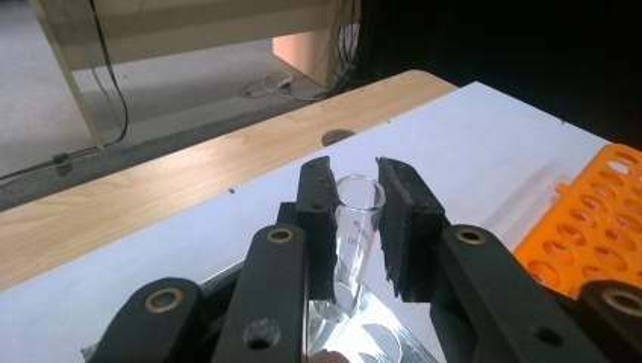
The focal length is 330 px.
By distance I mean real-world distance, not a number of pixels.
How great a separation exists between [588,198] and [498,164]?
0.105 metres

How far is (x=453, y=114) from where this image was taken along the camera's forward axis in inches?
15.87

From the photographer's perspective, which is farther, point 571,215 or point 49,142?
point 49,142

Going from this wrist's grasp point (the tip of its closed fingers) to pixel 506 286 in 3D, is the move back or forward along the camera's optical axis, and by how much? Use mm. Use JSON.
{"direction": "back", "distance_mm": 56}

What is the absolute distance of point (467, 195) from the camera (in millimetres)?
297

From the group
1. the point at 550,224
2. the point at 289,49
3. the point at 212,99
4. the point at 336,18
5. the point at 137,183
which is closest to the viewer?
the point at 550,224

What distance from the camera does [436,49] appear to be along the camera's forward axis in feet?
3.952

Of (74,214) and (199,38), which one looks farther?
(199,38)

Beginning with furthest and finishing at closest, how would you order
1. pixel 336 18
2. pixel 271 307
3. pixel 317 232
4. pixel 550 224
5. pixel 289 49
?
pixel 289 49
pixel 336 18
pixel 550 224
pixel 317 232
pixel 271 307

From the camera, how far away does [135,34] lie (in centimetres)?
118.3

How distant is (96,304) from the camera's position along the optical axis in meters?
0.201

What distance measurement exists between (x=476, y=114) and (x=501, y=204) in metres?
0.158

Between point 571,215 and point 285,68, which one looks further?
point 285,68

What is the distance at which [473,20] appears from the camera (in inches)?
41.89

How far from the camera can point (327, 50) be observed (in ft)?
5.467

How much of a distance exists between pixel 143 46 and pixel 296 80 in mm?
865

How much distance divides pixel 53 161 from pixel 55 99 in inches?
21.74

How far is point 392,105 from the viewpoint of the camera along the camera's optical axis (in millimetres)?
448

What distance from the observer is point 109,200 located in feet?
0.944

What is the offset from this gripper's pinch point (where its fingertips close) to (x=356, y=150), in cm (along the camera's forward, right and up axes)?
(22.4, 2.7, 3.4)

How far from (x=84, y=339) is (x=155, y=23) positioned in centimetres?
131.0

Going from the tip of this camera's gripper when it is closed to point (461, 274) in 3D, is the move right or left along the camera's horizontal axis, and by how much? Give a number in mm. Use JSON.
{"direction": "right", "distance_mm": 17}

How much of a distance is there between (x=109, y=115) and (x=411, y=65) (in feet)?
4.528

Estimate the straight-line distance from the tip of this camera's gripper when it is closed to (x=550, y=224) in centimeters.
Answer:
17.3

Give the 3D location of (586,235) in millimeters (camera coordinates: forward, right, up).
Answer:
(207, 169, -34)

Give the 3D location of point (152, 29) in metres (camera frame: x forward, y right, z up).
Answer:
(1.208, -0.624, 0.564)

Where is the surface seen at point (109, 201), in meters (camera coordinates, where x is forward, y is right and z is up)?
(0.287, -0.185, -0.018)
